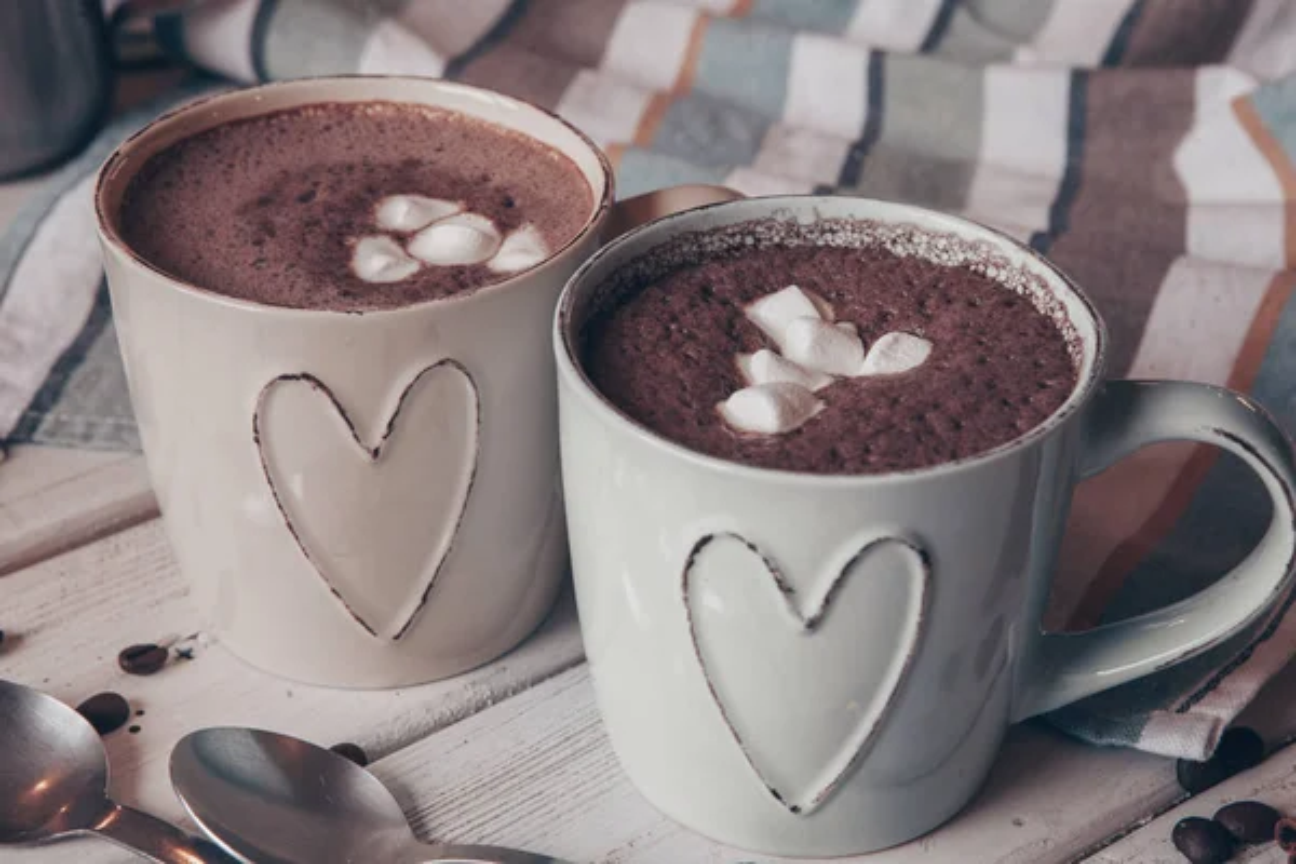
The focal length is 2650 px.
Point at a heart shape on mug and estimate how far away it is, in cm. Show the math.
Position in the image: (804, 655)
Edges: (798, 813), (867, 541)
Apparent size = √((867 - 798)² + (813 - 541)²) = 281 px
Real size ≈ 4.5 cm
Distance from the camera = focal length × real size / apparent size = 2650 × 4.5 / 281 = 42.4 cm
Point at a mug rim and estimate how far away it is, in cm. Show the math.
Position in the image: (787, 476)
Edges: (554, 333), (1107, 355)
Apparent size = √((1107 - 554)² + (355 - 333)²) = 553 px
Real size ≈ 9.0 cm
Distance from the camera = focal length × real size / apparent size = 2650 × 9.0 / 553 = 43.1 cm
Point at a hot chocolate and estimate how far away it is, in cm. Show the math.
Position in the image: (828, 353)
Edges: (586, 335), (1074, 370)
Apparent size = √((1074 - 586)² + (370 - 335)²) = 489 px
Real size ≈ 8.3 cm
Distance from the camera = focal length × real size / apparent size = 2650 × 8.3 / 489 = 45.0 cm
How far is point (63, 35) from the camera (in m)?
0.66
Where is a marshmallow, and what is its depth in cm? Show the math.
Position in the image: (770, 409)
Edges: (720, 413), (821, 402)
Apparent size = √((821 - 720)² + (413 - 402)²) = 102 px
Real size ≈ 1.7 cm
Distance from the camera = focal length × real size / apparent size = 2650 × 1.7 / 102 = 44.2 cm
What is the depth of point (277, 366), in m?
0.45
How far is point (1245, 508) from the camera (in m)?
0.54
